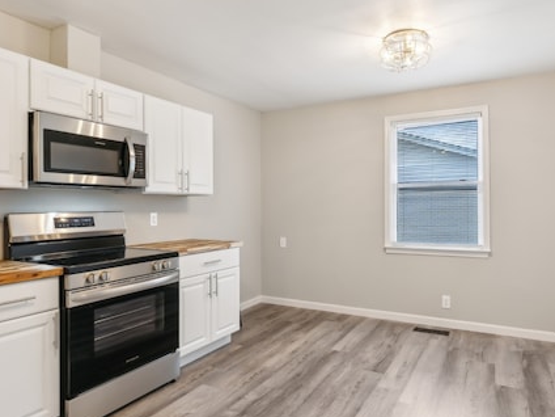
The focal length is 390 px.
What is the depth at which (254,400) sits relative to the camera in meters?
2.58

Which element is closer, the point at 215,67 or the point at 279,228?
the point at 215,67

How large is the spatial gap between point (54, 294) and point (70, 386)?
1.69ft

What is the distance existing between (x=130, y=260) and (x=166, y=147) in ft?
3.70

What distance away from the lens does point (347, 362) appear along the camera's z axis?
3142 mm

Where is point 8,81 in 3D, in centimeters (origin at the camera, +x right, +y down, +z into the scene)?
(-150, -71, 233)

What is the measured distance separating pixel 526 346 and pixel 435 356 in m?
0.91

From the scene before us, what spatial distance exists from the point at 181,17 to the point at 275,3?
0.67 metres

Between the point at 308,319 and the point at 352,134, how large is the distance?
2197 mm

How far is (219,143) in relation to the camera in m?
4.46

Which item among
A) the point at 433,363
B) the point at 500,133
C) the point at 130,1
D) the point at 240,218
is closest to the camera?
the point at 130,1

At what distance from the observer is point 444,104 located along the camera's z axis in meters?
3.91

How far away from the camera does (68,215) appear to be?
9.39 ft

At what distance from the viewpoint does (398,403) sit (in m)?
2.47

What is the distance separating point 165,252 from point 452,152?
3012mm

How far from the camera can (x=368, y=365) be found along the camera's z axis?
308 cm

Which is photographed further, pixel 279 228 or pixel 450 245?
pixel 279 228

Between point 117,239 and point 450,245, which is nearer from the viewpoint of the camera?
point 117,239

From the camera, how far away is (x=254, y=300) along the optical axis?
4.98m

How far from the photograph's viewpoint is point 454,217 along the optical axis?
3935mm

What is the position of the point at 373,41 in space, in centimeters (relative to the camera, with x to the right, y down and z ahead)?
(74, -126, 288)

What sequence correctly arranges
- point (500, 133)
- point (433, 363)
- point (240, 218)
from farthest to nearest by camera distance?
1. point (240, 218)
2. point (500, 133)
3. point (433, 363)

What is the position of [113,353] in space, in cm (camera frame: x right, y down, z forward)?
(-99, 89, 246)
